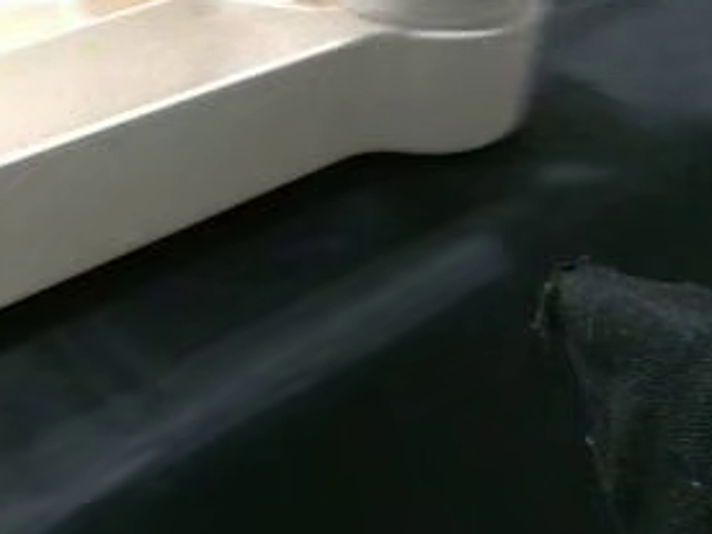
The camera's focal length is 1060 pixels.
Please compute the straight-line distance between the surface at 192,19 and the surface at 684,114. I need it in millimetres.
151
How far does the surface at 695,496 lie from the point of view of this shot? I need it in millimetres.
86
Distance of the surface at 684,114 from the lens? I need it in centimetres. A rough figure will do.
32
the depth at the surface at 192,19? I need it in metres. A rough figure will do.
0.26
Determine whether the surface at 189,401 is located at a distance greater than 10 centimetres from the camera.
Yes
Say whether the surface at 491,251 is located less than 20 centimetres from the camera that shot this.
No
